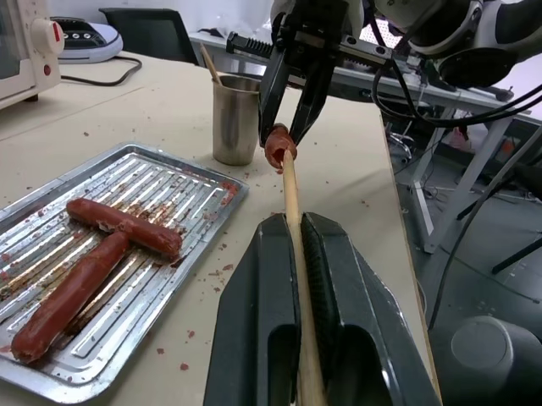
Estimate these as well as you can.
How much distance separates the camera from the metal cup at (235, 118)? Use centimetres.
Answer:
35.8 cm
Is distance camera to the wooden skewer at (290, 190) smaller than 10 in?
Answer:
yes
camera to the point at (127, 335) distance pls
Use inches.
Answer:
7.2 in
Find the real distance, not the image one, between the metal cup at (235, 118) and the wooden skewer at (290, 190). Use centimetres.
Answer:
25.0 cm
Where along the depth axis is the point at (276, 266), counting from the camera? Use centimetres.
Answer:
6.9 cm
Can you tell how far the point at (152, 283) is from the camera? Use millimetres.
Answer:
220 mm
